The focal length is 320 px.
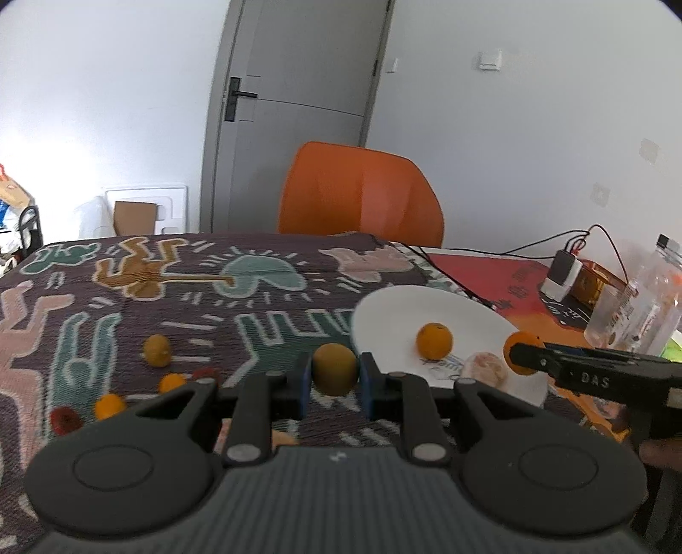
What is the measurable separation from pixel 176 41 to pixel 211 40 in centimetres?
18.0

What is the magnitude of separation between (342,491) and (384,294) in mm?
296

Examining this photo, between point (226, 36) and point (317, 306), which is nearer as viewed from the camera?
point (317, 306)

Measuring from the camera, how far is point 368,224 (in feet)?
2.824

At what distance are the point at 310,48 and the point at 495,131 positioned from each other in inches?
42.17

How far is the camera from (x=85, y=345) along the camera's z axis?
0.220 metres

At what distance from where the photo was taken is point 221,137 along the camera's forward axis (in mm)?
1404

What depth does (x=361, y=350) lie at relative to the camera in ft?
0.810

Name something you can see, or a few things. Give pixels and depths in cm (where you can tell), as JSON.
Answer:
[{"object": "white plate", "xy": [392, 311], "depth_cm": 33.4}, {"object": "orange chair", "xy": [360, 196], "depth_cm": 83.8}, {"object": "yellow-green round fruit", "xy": [335, 369], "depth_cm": 12.9}, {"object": "pale peach-coloured fruit", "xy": [484, 367], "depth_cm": 27.8}, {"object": "clear plastic bottle", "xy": [635, 307]}]

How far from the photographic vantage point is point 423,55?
1.160 meters

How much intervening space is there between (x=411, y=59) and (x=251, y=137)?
909 millimetres

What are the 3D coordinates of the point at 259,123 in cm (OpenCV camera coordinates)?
(-40.0, -83.1, 144.8)

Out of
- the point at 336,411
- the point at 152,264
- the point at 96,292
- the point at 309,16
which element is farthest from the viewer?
the point at 309,16

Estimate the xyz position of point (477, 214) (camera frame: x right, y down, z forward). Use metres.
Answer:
(0.502, -0.254, 1.039)

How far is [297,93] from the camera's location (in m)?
1.431

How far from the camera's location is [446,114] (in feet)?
3.647

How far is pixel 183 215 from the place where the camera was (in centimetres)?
149.6
